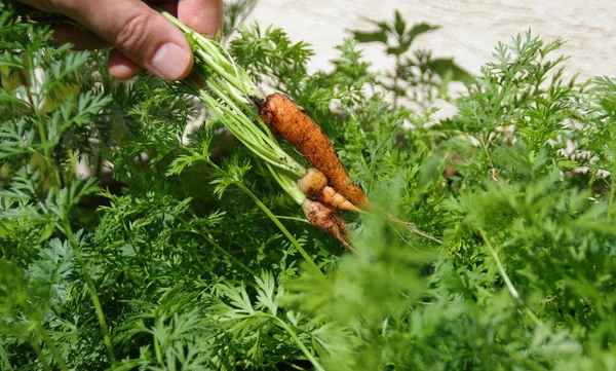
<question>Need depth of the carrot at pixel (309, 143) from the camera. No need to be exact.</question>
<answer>39 cm.</answer>
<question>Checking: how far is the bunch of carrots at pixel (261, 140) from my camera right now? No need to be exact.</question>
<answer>39 cm.</answer>
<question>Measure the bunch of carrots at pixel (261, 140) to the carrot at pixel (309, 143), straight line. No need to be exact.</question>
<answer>2 cm.</answer>
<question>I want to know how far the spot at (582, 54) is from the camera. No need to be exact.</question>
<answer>49 cm.</answer>
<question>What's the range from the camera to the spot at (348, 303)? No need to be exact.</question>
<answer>27 cm.</answer>
